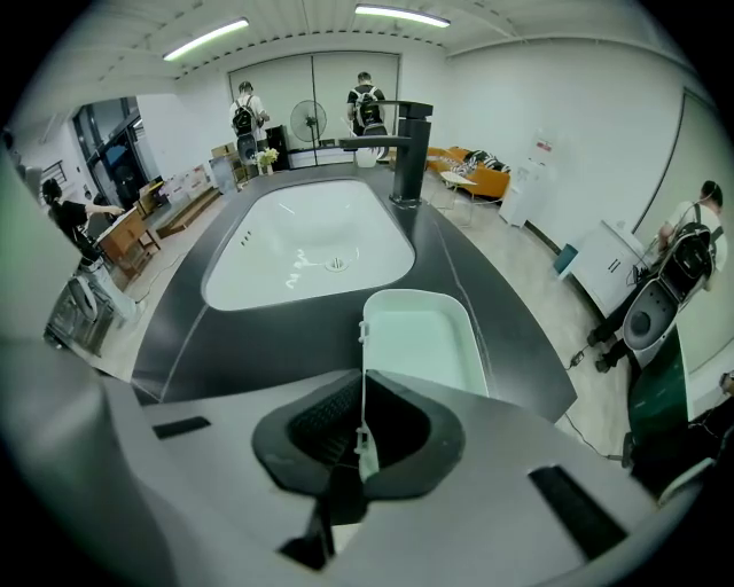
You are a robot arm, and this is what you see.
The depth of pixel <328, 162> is 330.1cm.
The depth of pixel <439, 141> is 303.9cm.
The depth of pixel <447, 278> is 19.4cm.
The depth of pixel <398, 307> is 14.9cm.
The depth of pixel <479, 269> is 20.2cm.
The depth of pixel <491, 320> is 15.5cm.
